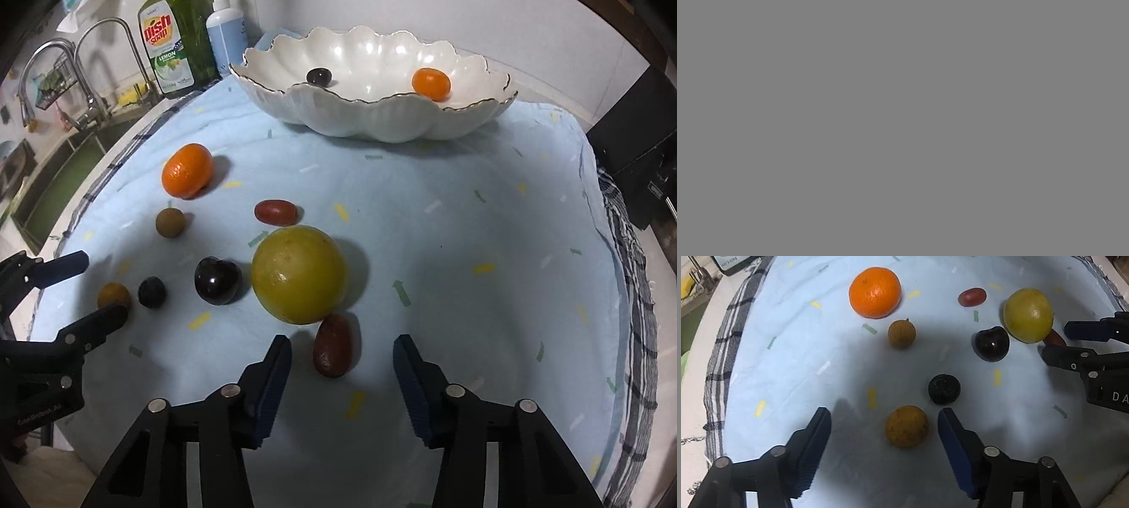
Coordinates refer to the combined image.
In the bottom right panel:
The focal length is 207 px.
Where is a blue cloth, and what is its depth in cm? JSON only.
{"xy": [805, 338], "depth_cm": 17.6}
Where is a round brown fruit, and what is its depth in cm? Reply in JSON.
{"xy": [906, 430], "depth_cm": 11.2}
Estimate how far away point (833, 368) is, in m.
0.157
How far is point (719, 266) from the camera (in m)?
0.264
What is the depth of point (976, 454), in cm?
7.1
